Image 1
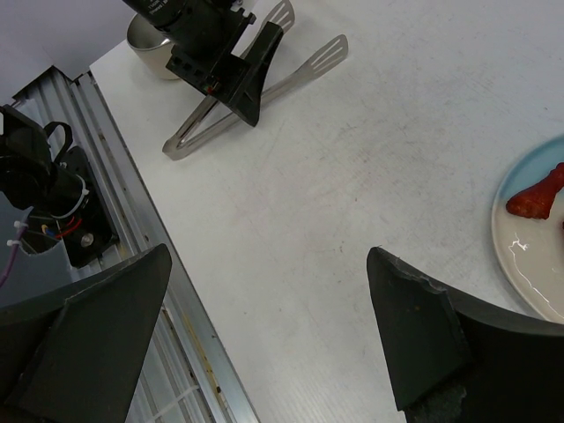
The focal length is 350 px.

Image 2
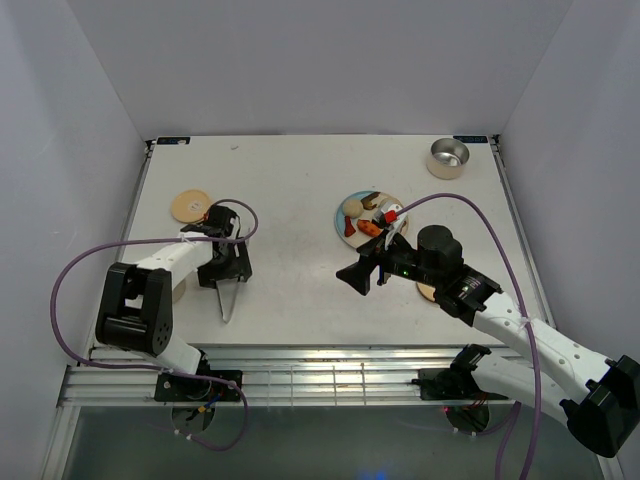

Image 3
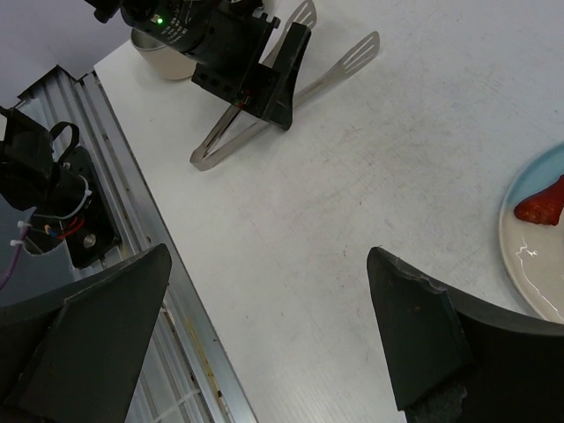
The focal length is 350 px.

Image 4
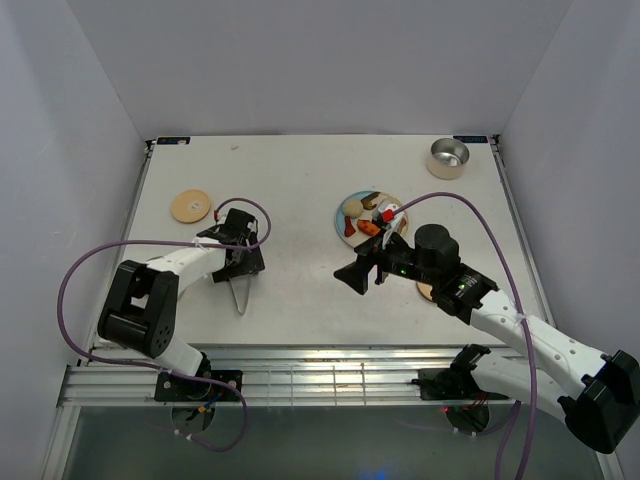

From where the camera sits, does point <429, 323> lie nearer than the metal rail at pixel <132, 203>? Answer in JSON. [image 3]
{"result": true}
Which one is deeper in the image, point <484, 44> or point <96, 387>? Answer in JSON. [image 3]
{"result": "point <484, 44>"}
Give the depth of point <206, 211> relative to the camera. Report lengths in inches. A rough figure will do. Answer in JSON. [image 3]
{"result_in": 17}
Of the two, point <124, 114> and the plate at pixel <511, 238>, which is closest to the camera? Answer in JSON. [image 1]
{"result": "plate at pixel <511, 238>"}
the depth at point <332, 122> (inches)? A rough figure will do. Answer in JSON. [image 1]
{"result_in": 16}
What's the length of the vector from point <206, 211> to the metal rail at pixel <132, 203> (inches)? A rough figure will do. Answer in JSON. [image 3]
{"result_in": 5}
